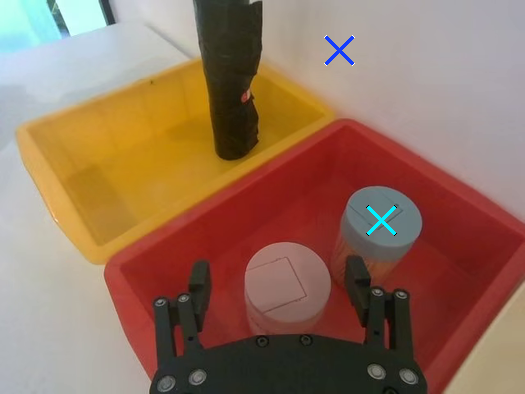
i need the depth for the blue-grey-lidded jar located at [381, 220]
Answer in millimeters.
195

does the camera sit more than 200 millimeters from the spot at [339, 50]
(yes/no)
yes

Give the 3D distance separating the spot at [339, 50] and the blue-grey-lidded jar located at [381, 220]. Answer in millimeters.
159

